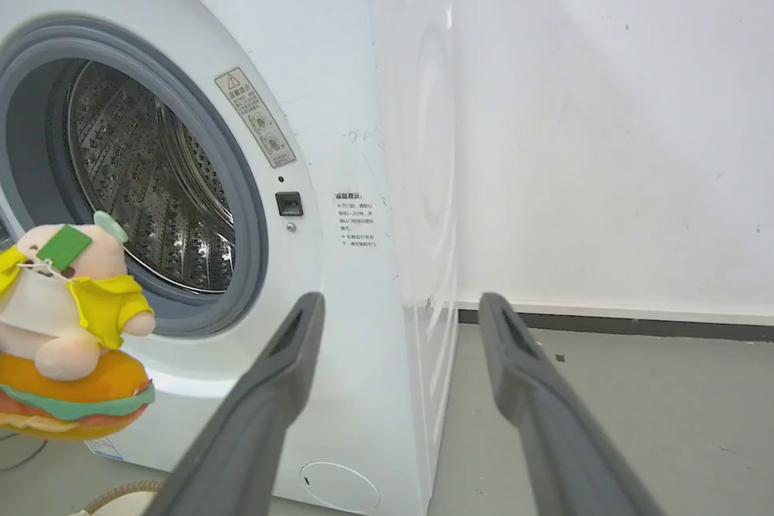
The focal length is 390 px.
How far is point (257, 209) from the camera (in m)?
0.364
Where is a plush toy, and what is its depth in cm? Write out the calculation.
Location: (63, 387)
Edges: (46, 436), (48, 224)
Size in the image = sqrt((48 - 46)**2 + (436 - 224)**2) = 212 px
True size ~ 15.0 cm
Distance = focal length * true size / size in the image = 390 * 15.0 / 212 = 27.6 cm
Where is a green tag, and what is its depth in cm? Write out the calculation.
Location: (63, 248)
Edges: (50, 260), (80, 231)
Size in the image = sqrt((80 - 50)**2 + (260 - 231)**2) = 42 px
True size ~ 2.7 cm
Distance = focal length * true size / size in the image = 390 * 2.7 / 42 = 25.1 cm
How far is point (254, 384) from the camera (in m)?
0.079
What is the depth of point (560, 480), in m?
0.064
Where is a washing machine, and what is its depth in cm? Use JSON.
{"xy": [235, 121], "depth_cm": 32.3}
